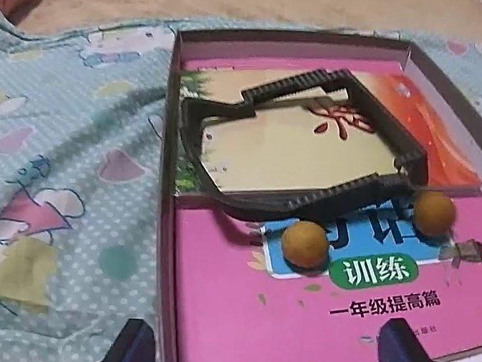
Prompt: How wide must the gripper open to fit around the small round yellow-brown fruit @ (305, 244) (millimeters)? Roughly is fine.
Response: Approx. 23 millimeters

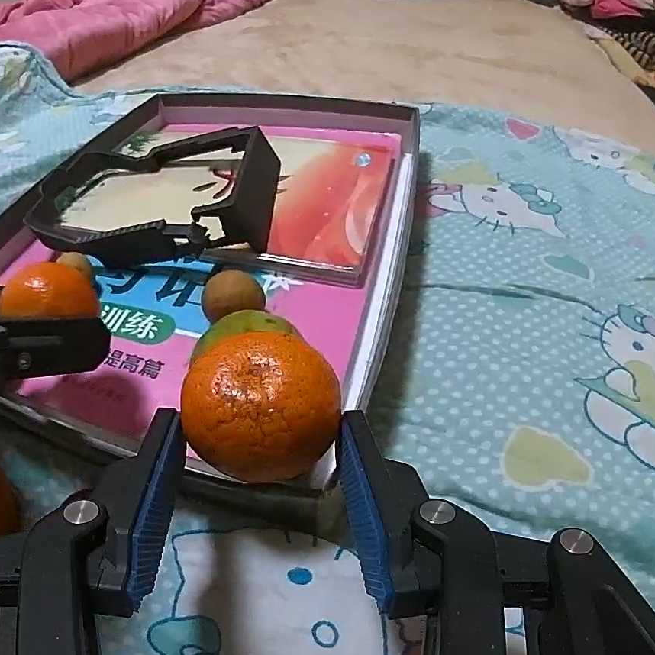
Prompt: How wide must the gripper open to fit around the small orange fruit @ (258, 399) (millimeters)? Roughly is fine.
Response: Approx. 38 millimeters

